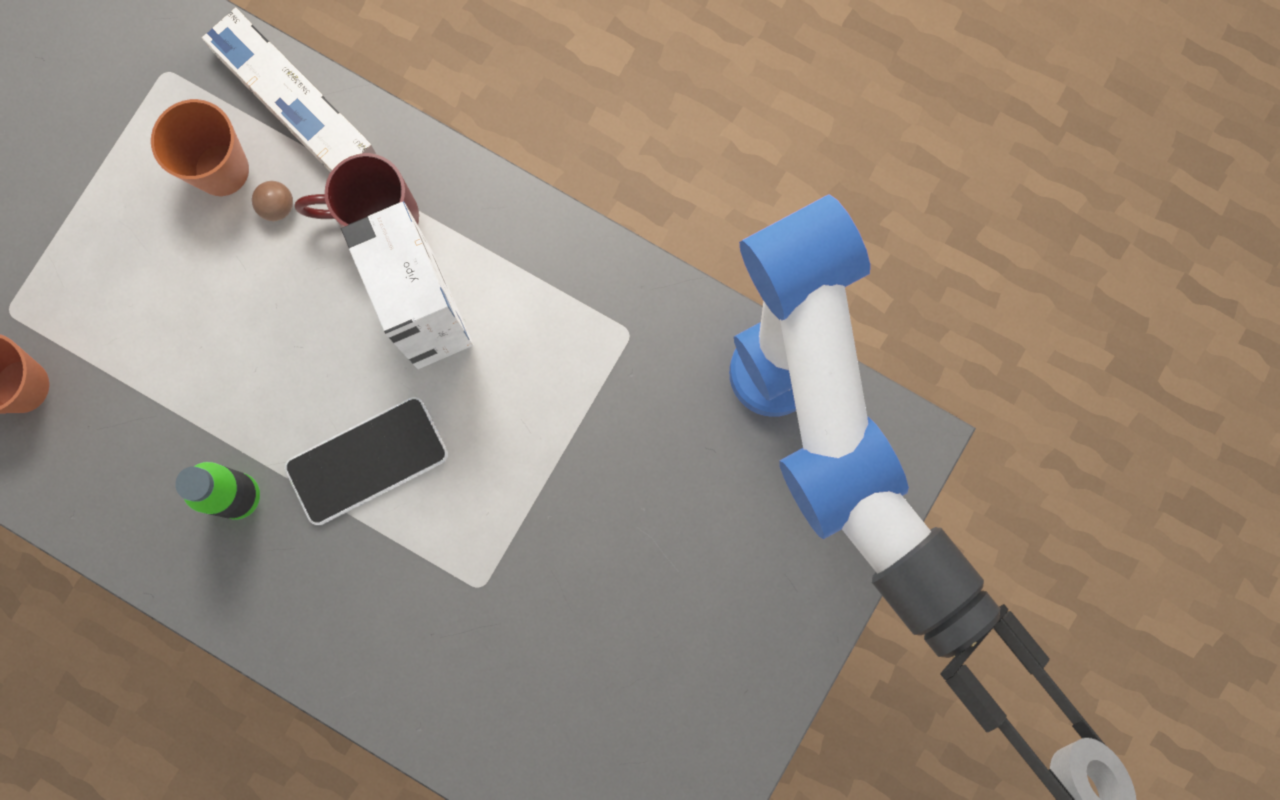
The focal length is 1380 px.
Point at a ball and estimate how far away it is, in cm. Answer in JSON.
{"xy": [272, 200], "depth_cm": 134.8}
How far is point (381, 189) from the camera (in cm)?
138.6
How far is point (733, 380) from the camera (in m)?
1.329
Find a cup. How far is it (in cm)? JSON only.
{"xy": [200, 147], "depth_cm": 138.2}
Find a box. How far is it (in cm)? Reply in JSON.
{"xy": [285, 91], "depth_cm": 136.5}
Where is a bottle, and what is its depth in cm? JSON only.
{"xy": [218, 490], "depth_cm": 123.5}
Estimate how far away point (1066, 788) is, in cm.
96.6
